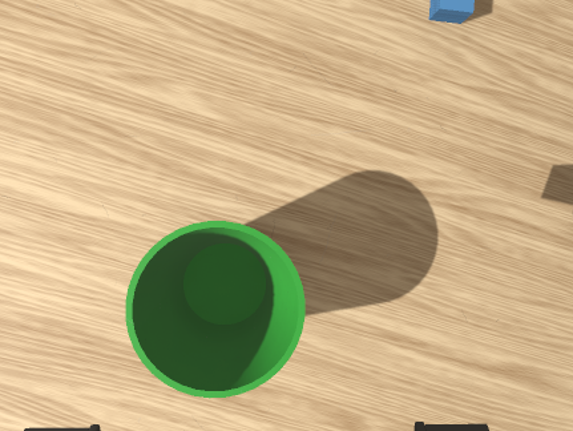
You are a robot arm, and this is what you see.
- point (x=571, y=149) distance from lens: 14.6 inches
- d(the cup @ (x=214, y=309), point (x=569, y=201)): 9.3 inches
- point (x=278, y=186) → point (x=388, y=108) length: 3.3 inches
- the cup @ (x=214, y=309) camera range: 13.9 inches
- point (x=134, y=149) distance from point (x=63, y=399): 6.0 inches
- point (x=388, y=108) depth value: 14.3 inches
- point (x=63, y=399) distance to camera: 13.8 inches
